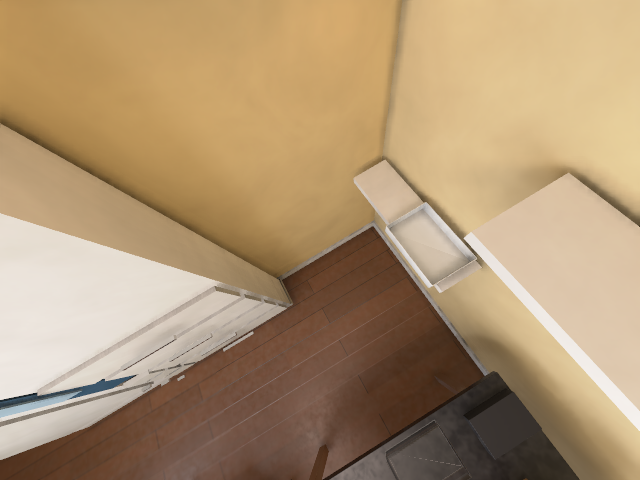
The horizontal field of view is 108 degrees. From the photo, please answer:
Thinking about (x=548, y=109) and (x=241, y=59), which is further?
(x=241, y=59)

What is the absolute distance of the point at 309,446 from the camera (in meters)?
1.662

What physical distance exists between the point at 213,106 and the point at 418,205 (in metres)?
0.938

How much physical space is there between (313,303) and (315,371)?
1.703 feet

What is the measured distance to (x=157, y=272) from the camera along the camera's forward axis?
718 mm

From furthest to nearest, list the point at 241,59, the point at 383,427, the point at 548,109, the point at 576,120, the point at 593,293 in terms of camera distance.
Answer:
the point at 383,427
the point at 241,59
the point at 548,109
the point at 576,120
the point at 593,293

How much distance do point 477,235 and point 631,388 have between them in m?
0.327

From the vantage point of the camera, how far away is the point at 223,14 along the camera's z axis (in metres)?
0.515

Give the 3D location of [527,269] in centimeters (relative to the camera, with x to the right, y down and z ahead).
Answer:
(41.4, 5.9, 46.2)

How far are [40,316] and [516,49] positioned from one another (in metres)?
1.331

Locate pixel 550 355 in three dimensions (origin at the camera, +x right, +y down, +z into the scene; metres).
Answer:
(0.920, 0.461, 0.923)

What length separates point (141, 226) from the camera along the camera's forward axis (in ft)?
2.301

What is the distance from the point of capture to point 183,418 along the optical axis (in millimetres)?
1859

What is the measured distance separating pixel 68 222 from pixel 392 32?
1022mm

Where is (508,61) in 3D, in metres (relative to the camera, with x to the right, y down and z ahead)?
(0.426, -0.404, 0.523)

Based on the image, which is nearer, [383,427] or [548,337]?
[548,337]

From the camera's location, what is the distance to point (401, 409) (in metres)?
1.649

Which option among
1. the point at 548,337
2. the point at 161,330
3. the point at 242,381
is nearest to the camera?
the point at 548,337

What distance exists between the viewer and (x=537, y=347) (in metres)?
0.970

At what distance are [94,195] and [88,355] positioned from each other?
29.80 inches

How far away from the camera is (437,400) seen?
1634mm

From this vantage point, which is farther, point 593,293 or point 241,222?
point 241,222

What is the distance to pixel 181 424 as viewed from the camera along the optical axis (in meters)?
1.846
